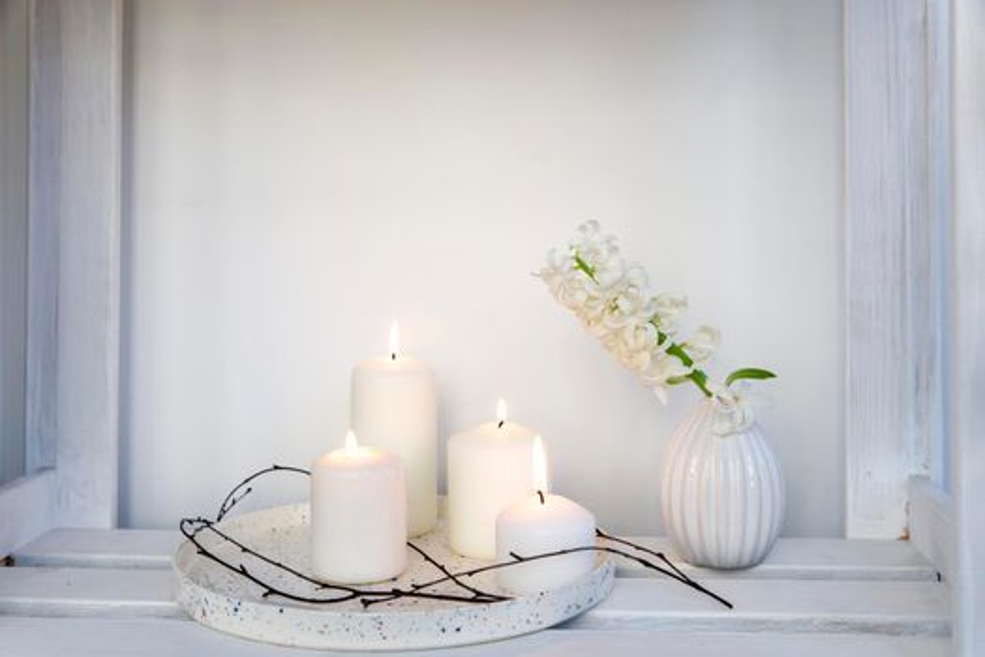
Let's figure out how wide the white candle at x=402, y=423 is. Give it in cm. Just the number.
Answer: 6.2
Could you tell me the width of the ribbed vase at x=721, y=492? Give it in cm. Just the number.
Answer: 8.9
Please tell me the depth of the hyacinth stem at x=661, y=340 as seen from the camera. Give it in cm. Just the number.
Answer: 104.5
